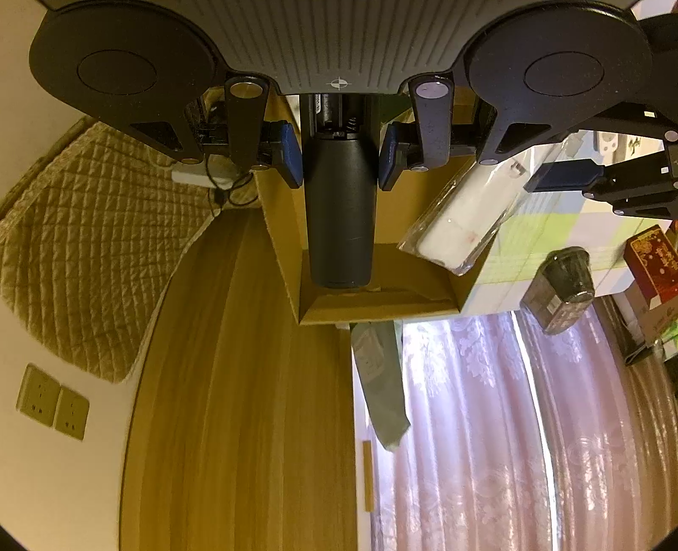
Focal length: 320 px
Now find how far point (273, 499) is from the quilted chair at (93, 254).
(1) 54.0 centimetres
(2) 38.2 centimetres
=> 1
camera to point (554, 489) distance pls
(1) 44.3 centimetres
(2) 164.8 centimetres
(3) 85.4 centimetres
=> 3
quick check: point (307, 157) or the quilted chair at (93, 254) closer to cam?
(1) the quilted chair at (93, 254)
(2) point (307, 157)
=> 2
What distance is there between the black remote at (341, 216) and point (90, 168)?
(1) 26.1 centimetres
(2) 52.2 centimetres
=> 2
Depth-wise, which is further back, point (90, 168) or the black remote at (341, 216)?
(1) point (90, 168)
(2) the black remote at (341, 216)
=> 1
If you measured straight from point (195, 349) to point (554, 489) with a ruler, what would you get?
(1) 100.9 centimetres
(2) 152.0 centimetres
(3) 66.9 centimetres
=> 2
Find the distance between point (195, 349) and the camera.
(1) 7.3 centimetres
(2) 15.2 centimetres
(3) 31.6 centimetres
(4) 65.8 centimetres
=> 4
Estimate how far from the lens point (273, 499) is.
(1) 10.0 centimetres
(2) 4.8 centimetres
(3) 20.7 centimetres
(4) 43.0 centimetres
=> 4
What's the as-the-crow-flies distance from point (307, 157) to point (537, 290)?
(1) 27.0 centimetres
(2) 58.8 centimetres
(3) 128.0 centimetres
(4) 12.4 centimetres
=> 2
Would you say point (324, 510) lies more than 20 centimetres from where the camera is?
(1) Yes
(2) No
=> 1
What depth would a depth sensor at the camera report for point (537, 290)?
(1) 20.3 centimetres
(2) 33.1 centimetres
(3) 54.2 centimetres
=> 3
